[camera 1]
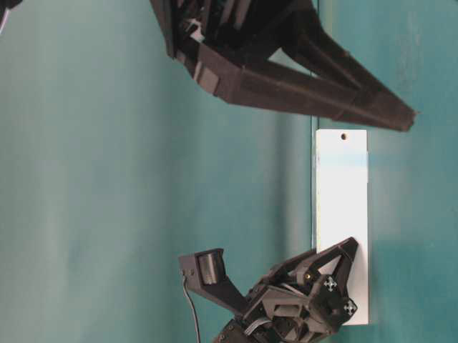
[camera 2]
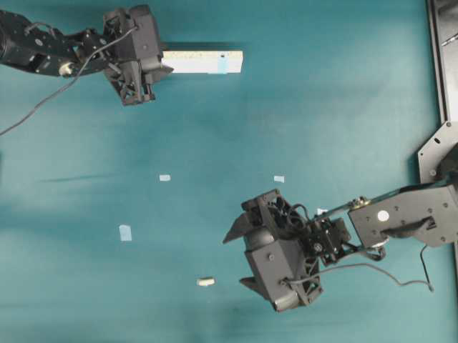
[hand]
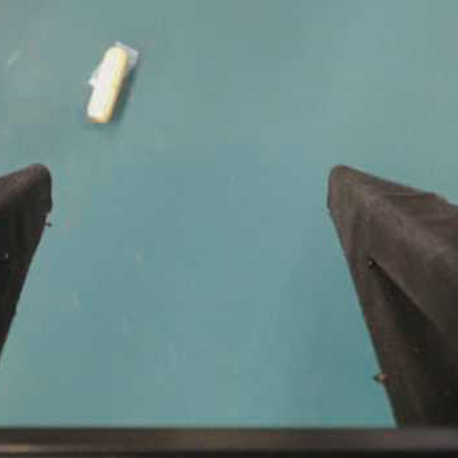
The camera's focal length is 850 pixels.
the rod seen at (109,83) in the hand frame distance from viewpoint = 29 cm
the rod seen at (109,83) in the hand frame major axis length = 3 cm
